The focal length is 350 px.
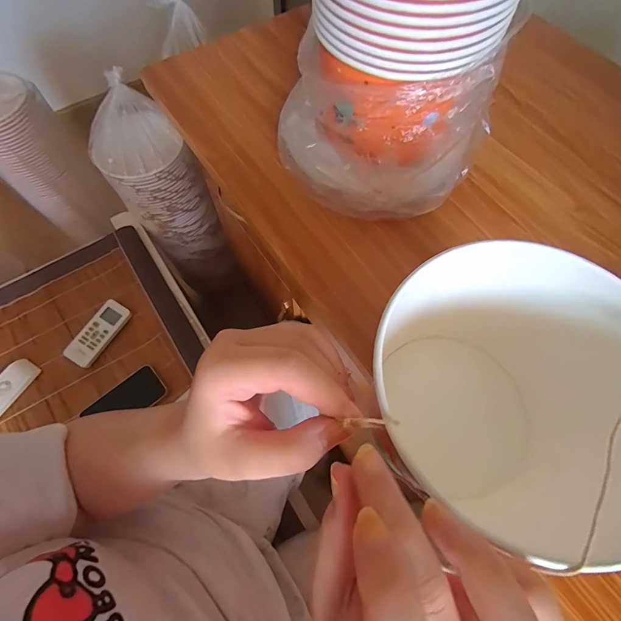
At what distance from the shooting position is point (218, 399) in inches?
6.96

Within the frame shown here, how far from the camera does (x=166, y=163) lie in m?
0.644

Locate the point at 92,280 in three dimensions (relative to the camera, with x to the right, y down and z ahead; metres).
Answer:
(-0.447, -0.060, 0.721)

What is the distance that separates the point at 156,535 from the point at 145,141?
2.003ft

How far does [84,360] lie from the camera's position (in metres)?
0.653

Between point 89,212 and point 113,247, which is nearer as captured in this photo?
point 113,247

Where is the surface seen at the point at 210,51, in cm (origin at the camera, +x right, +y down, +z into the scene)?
(-13.9, -36.2, 49.2)

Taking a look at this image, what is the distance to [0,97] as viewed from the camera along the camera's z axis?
73.2 centimetres

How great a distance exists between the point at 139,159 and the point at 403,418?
61.3 centimetres

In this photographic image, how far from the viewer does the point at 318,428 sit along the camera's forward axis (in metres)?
0.165

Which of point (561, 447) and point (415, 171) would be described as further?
point (415, 171)

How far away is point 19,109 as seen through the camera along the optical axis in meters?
0.714

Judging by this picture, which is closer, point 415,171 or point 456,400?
point 456,400

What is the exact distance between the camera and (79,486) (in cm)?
31.3

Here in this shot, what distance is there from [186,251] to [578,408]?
810 mm

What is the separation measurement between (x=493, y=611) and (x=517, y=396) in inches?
7.94

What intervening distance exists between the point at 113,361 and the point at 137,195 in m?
0.318

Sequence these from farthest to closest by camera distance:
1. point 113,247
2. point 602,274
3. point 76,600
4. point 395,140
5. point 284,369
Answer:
point 113,247 → point 395,140 → point 76,600 → point 602,274 → point 284,369

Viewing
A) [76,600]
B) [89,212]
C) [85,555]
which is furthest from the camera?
[89,212]

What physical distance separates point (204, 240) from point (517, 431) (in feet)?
2.485

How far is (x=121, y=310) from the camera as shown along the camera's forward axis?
0.688m

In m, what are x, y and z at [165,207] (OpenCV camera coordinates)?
(-0.292, -0.208, 0.710)

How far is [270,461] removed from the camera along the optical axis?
16.8 centimetres
